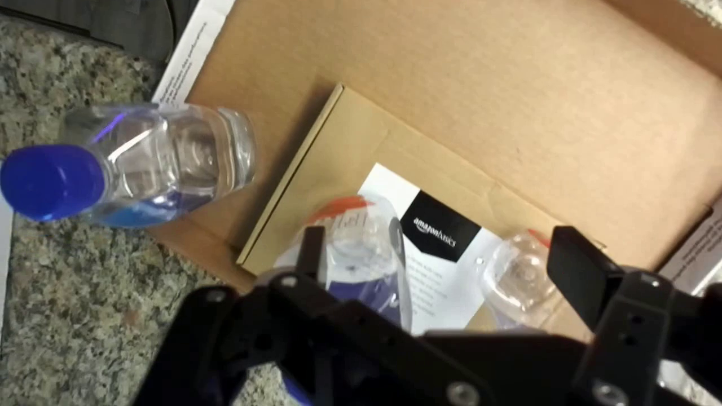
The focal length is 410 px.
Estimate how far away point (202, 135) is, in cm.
24.5
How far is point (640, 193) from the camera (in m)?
0.323
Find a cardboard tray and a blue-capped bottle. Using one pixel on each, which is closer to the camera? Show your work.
Cardboard tray: at (570, 99), depth ≈ 31.2 cm
Blue-capped bottle: at (149, 159), depth ≈ 20.3 cm
Compare the depths: 20.3 < 31.2
Closer to the camera: blue-capped bottle
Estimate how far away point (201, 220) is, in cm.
35.4
